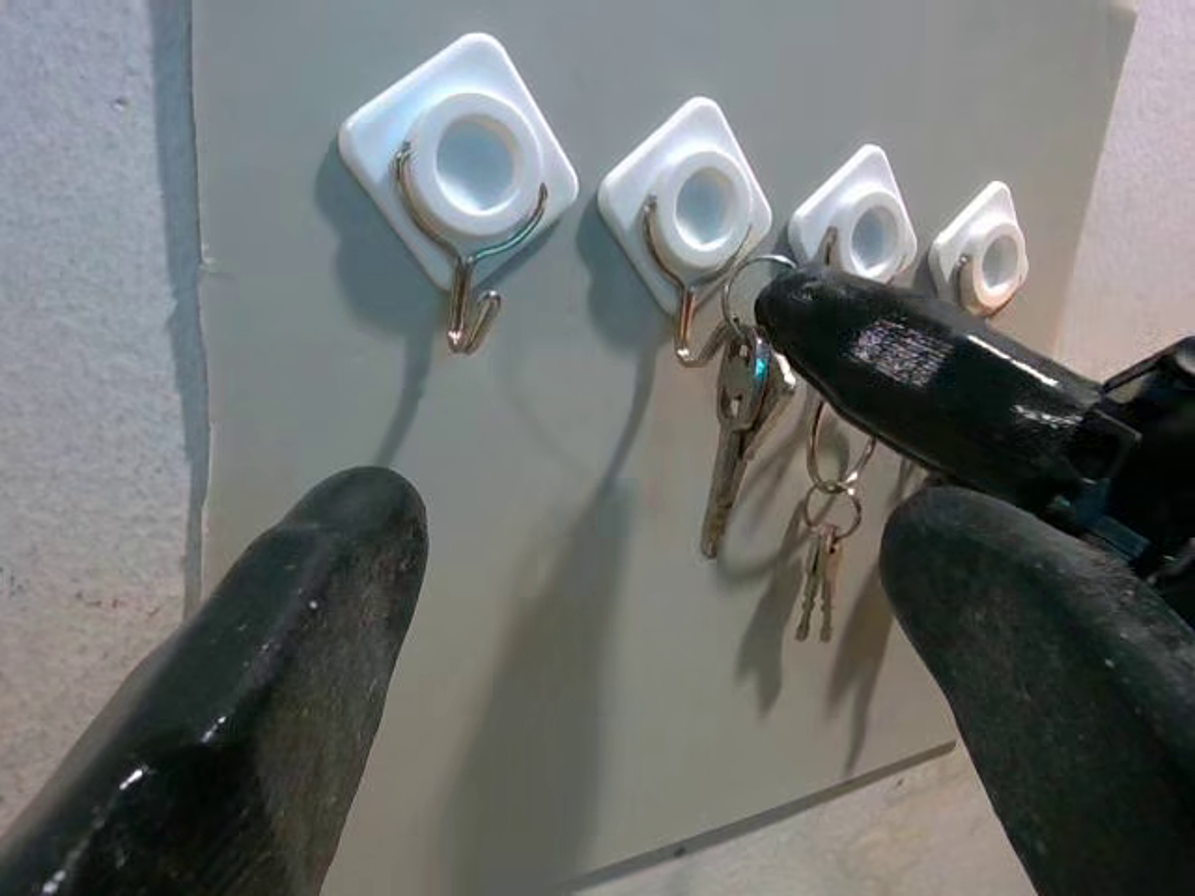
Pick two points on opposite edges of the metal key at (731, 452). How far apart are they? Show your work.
Real size ≈ 6.7 cm
Edge pixels: (719, 541), (750, 327)
Apparent size = √((750 - 719)² + (541 - 327)²) = 216 px
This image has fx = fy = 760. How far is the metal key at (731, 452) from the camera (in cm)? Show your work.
Depth = focal length × real size / apparent size = 760 × 6.7 / 216 = 23.6 cm
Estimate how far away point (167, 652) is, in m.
0.061
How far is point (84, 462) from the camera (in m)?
0.154
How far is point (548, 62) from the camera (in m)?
0.175
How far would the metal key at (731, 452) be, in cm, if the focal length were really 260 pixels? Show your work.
Depth = focal length × real size / apparent size = 260 × 6.7 / 216 = 8.1 cm
